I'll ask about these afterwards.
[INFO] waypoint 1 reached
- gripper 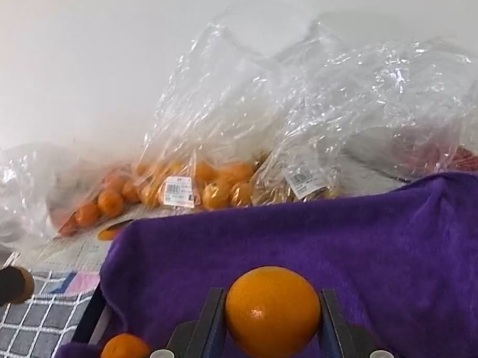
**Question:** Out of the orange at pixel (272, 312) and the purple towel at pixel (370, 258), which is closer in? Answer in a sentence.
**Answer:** The orange is nearer.

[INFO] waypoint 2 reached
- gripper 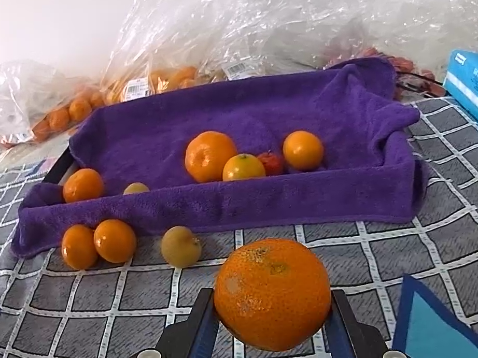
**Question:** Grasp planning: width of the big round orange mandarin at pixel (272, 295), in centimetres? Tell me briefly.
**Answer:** Probably around 4.0 cm.

